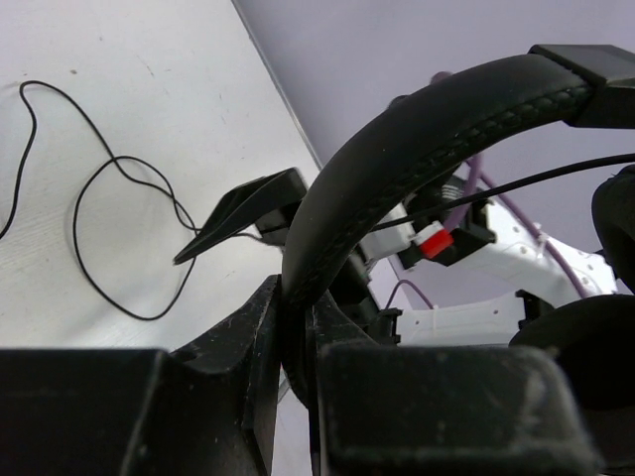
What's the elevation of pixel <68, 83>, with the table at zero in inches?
0.0in
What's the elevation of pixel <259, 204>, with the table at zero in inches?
10.3in
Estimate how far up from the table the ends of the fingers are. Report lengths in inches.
14.1in
